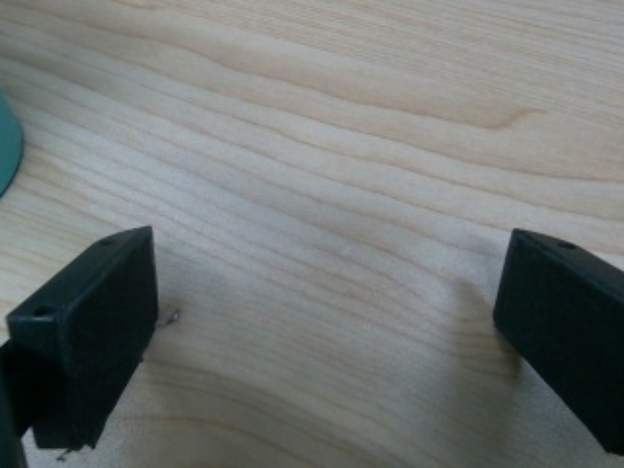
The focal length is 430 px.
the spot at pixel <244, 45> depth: 144 mm
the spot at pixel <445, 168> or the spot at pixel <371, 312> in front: The spot at pixel <371, 312>
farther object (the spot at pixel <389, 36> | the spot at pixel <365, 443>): The spot at pixel <389, 36>
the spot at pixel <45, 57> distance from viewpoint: 136 mm
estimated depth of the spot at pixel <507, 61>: 150 mm
